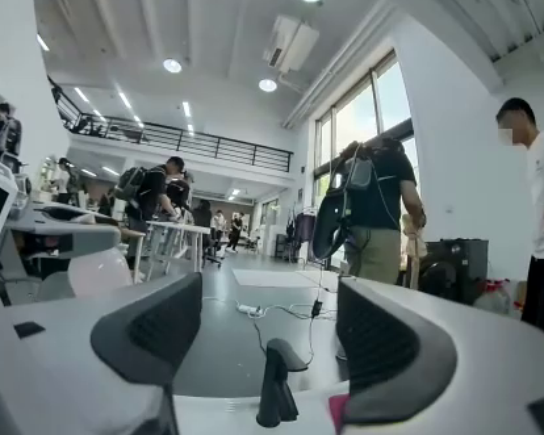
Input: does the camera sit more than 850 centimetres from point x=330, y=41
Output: No.
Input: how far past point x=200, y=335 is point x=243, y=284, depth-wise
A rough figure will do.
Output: 154 centimetres.
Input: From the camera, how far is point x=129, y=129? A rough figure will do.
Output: 540 centimetres.
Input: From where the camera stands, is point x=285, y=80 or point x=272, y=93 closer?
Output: Point x=285, y=80.
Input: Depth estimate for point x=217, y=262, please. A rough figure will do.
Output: 411 centimetres.
